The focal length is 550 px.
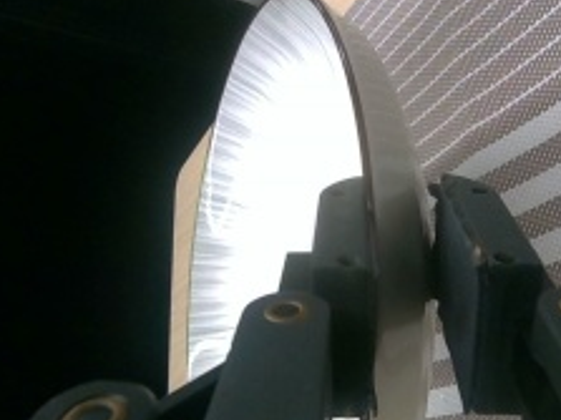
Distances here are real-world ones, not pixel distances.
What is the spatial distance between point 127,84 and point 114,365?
704 millimetres

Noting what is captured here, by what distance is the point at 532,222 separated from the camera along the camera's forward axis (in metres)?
0.20

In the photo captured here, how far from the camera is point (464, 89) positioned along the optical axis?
0.24 meters

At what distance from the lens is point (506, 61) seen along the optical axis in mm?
221

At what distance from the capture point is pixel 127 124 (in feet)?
4.96

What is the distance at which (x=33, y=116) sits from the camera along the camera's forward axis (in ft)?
4.68

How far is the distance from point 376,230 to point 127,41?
4.892 feet

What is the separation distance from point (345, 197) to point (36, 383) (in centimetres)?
130.5

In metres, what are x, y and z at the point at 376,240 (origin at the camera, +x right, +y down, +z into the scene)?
(0.015, 0.005, 0.084)

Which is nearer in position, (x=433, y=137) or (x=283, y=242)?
(x=283, y=242)

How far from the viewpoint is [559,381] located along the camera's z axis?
0.06 metres

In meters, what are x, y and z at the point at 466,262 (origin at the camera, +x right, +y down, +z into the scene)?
(0.027, 0.008, 0.076)

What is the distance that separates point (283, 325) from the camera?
0.07 metres

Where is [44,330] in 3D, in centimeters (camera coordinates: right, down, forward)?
(-50.7, 26.2, 128.5)

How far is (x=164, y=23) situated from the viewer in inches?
57.48

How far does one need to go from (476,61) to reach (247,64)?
0.11 metres

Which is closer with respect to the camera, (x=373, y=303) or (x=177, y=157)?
(x=373, y=303)

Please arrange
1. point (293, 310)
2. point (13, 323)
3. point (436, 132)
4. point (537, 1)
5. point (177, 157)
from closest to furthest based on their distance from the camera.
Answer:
point (293, 310)
point (537, 1)
point (436, 132)
point (13, 323)
point (177, 157)

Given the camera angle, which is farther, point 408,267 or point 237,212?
point 237,212

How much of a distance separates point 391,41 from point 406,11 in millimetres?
19

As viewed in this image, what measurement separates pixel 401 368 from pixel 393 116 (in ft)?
0.15

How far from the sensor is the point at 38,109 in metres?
1.44

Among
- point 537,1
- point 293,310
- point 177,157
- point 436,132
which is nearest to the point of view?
point 293,310
